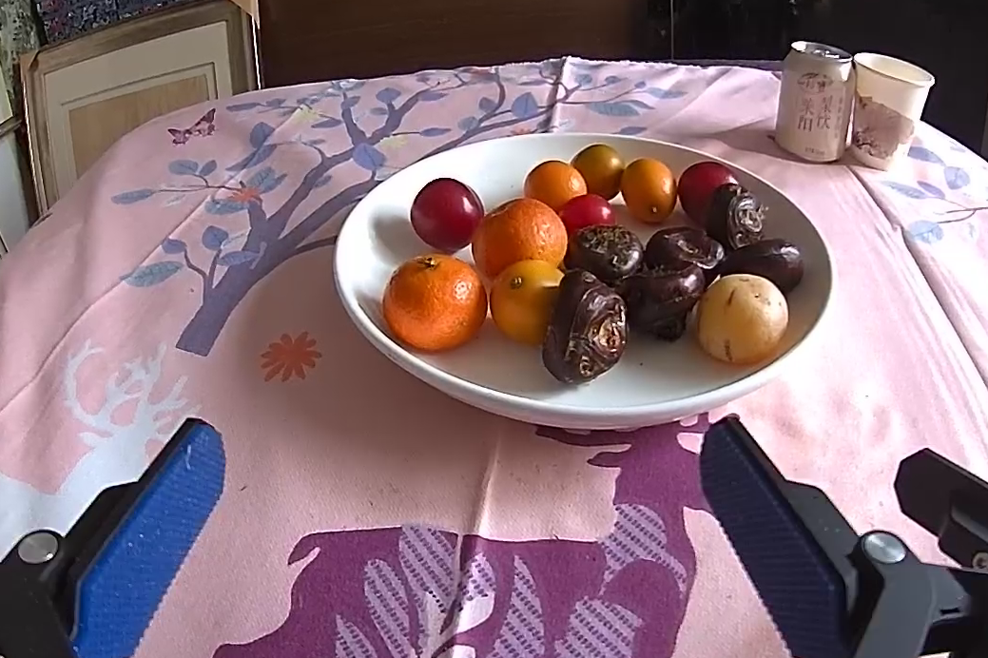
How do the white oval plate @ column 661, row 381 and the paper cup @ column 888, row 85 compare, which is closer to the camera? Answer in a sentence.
Between the paper cup @ column 888, row 85 and the white oval plate @ column 661, row 381, the nearer to the camera turns out to be the white oval plate.

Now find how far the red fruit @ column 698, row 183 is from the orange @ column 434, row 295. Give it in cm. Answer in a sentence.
The red fruit @ column 698, row 183 lies at a distance from the orange @ column 434, row 295 of about 17.7 cm.

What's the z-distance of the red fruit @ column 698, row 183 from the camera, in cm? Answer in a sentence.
The red fruit @ column 698, row 183 lies at roughly 31.8 cm from the camera.

